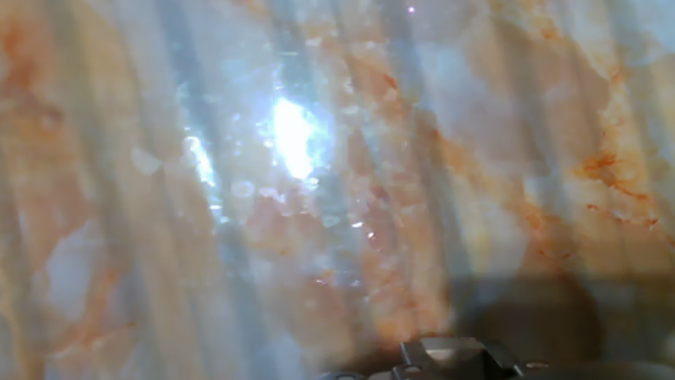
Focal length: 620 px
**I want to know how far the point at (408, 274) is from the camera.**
26.0 cm

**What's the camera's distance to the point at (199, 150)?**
26.5 cm

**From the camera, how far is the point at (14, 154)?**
26.8 cm

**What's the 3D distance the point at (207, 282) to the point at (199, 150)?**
5.6 cm

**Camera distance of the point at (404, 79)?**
26.2 cm

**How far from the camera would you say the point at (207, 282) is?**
26.3 cm

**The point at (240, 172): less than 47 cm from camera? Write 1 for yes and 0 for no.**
1

